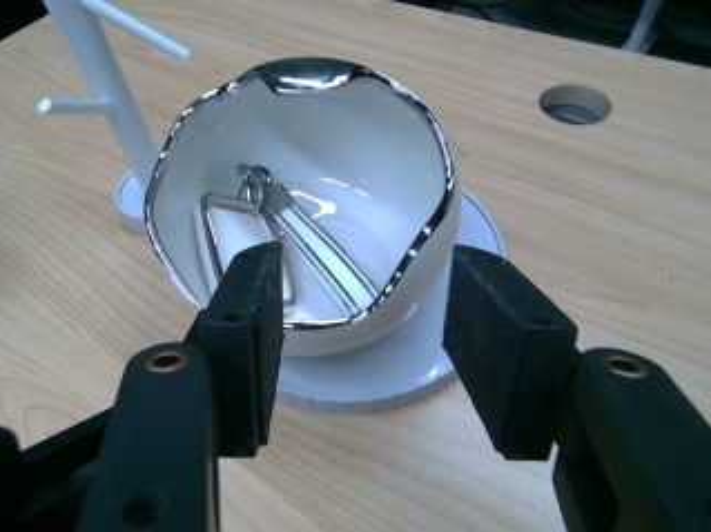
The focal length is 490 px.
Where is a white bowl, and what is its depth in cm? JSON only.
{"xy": [313, 116], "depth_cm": 24.5}
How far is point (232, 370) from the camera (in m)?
0.076
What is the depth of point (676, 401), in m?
0.062
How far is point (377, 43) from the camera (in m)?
0.428
